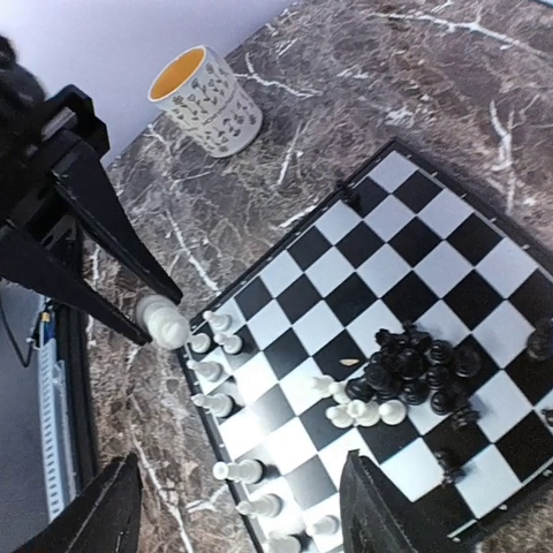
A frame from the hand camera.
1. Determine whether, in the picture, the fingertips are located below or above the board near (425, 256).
below
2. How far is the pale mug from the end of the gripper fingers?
0.389 metres
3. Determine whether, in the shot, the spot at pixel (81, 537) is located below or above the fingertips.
below
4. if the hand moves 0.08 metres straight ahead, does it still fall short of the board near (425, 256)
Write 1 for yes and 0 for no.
1
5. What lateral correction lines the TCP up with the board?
right: 0.130 metres
